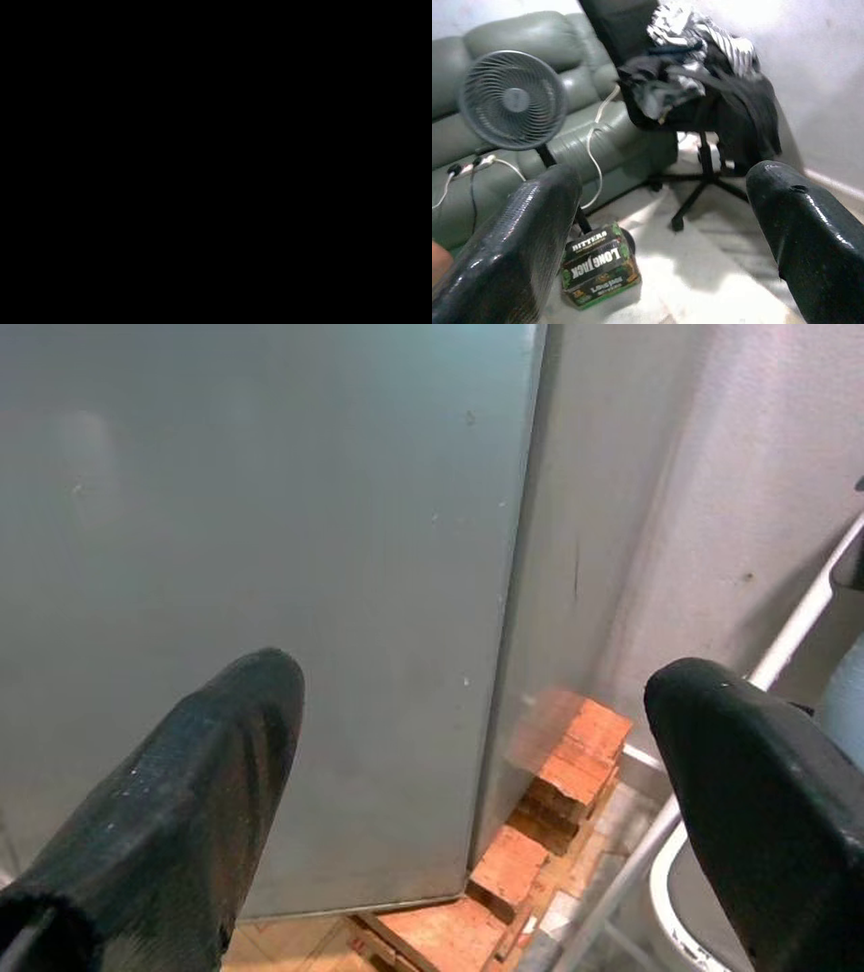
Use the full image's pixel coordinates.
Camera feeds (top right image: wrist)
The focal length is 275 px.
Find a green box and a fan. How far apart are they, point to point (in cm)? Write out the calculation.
Green box: at (597, 267), depth ≈ 84.2 cm
Fan: at (513, 101), depth ≈ 65.7 cm
Offset in the image plane ≈ 49.9 cm
Depth offset = 84.2 − 65.7 = 18.5 cm
Total distance = √(offset in the image plane² + depth offset²) = √(49.9² + 18.5²) = 53.2 cm
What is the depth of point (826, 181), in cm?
109.2
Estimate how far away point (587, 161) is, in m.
1.034
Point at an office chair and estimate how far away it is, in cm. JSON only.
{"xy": [702, 101], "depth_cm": 80.4}
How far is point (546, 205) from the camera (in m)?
0.072
